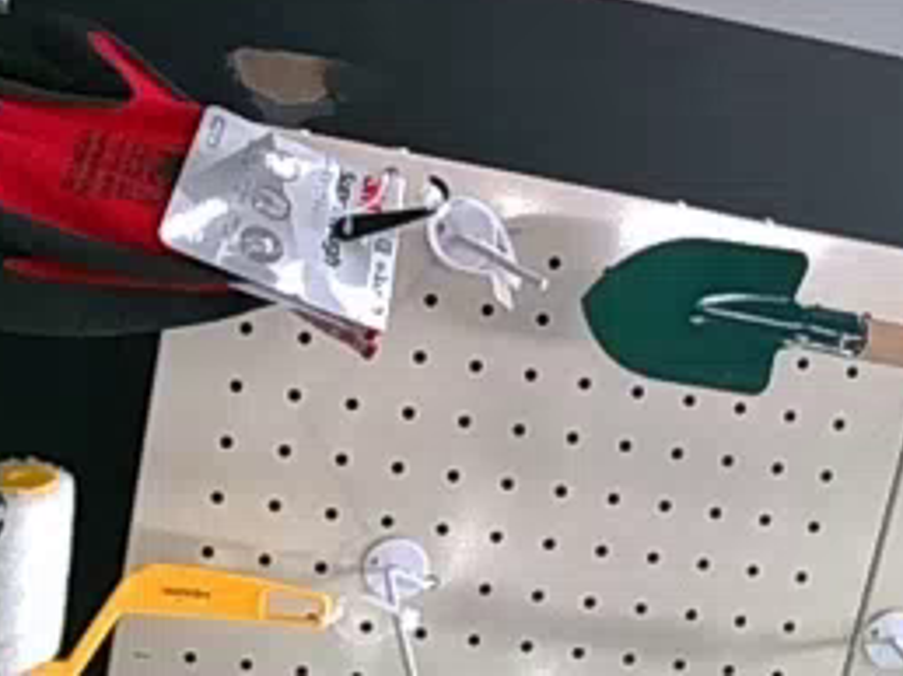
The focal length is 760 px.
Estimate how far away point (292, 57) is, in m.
0.401
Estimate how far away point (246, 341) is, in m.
0.369
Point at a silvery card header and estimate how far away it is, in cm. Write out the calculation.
Position in the image: (285, 222)
Edge pixels: (183, 178), (392, 259)
Apparent size = √((392 − 183)² + (259 − 178)²) = 224 px
Actual size ≈ 8.2 cm
Distance = focal length × actual size ÷ apparent size = 760 × 8.2 ÷ 224 = 27.8 cm
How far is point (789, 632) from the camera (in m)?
0.413
